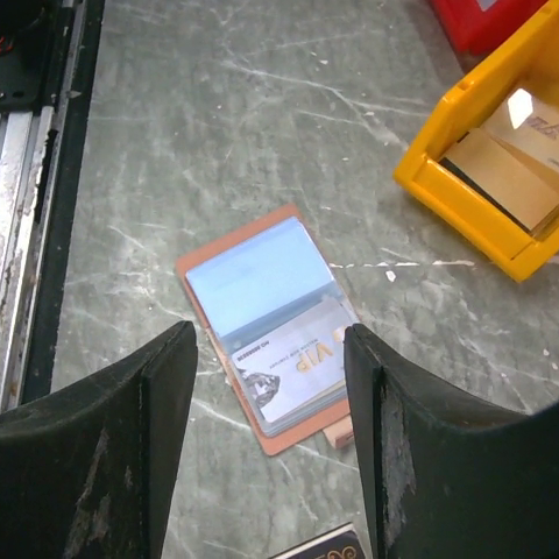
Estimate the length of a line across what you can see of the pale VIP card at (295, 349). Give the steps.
Real span ~ 5.5 cm
Opposite edges: (281, 325), (321, 393)
Span in the image = sqrt((321 - 281)**2 + (393 - 325)**2) = 79 px
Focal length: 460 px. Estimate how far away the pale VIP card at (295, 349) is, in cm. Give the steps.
Depth = focal length * real span / span in the image = 460 * 5.5 / 79 = 32.0 cm
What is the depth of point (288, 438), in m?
0.31
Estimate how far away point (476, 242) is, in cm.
31.8
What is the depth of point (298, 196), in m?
0.37
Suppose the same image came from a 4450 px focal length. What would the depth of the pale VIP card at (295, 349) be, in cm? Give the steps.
Depth = focal length * real span / span in the image = 4450 * 5.5 / 79 = 309.8 cm
